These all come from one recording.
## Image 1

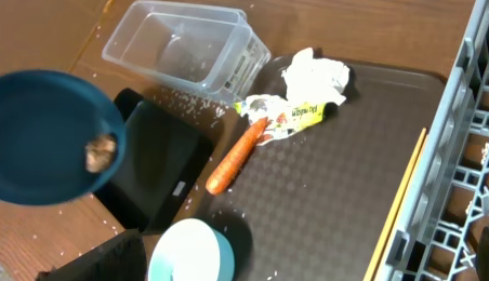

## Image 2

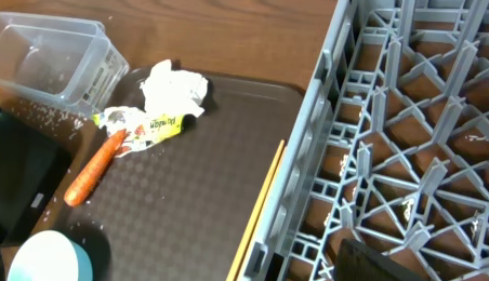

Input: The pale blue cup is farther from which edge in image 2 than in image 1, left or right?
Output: Right
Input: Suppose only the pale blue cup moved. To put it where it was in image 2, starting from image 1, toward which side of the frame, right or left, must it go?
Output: Left
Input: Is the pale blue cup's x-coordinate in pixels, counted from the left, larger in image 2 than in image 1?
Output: No
